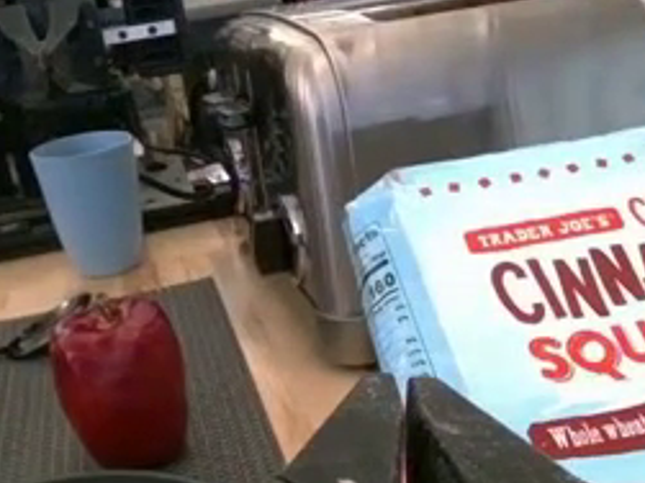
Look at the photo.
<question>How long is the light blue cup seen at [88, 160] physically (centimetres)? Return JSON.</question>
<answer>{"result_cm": 11.9}</answer>
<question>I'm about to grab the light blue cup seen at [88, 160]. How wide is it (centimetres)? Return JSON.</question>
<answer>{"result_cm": 7.0}</answer>
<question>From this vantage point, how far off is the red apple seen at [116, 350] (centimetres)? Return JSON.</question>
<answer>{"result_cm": 37.5}</answer>
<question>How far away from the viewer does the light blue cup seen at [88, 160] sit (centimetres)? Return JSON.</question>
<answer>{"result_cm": 61.4}</answer>
